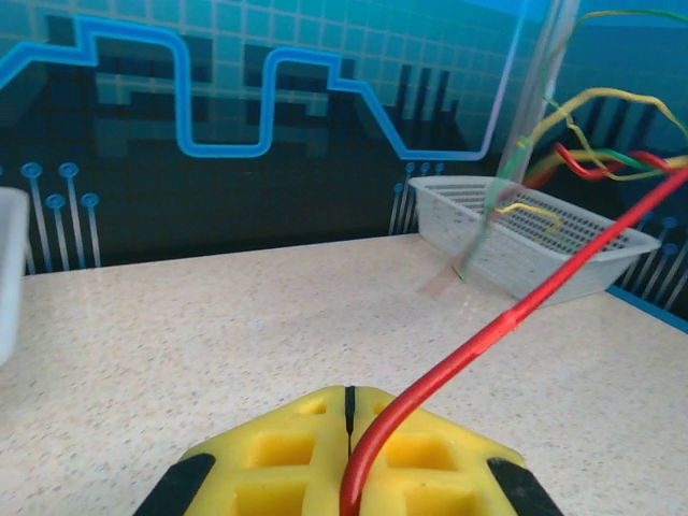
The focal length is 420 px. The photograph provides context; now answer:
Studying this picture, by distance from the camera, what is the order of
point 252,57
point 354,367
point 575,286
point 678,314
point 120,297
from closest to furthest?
point 354,367
point 120,297
point 252,57
point 575,286
point 678,314

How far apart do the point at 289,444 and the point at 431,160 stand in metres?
0.777

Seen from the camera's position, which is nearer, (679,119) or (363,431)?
(363,431)

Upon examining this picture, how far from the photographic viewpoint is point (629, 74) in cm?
69.6

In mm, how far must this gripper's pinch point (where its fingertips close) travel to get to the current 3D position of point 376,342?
401

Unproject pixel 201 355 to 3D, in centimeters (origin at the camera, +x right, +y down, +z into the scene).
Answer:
(-14.5, 10.0, 42.5)

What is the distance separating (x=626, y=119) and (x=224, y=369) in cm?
75.5

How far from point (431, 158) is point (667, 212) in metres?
0.396

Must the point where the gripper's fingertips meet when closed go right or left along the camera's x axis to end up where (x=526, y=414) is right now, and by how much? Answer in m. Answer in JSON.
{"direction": "right", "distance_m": 0.181}

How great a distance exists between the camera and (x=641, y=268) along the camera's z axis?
71.4 cm

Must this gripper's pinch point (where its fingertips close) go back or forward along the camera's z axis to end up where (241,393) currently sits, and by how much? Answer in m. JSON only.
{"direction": "forward", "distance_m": 0.294}

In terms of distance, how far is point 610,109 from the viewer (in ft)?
2.389

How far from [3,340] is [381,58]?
1.967 ft

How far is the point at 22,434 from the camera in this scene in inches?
12.51

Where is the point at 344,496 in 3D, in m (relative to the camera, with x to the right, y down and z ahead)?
(0.000, 0.035, 0.061)

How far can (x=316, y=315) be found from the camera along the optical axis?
52.0 centimetres

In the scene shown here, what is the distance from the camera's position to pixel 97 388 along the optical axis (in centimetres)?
36.8

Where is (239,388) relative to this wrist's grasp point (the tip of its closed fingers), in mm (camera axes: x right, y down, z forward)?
(-100, 89, 300)

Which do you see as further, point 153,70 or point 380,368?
point 153,70

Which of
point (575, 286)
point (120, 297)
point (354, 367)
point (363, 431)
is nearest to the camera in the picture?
point (363, 431)

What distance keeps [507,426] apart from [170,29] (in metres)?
0.575

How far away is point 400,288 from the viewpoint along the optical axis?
61.0 centimetres

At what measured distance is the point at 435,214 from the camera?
730 mm

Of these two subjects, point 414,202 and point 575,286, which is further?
point 414,202

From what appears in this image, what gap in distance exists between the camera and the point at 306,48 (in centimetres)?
58.7

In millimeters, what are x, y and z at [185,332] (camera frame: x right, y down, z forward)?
(-173, 82, 455)

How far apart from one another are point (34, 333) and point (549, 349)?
0.583 meters
